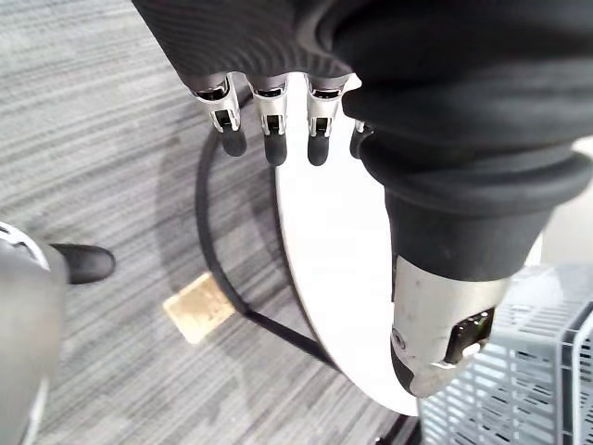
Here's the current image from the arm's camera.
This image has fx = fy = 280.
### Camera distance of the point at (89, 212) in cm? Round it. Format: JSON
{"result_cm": 51}

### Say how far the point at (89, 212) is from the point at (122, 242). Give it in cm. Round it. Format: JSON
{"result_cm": 7}

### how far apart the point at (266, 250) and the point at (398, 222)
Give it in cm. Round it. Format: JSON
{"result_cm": 63}

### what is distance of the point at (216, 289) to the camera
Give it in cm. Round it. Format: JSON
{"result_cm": 62}

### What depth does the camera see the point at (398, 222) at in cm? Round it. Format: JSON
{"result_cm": 8}

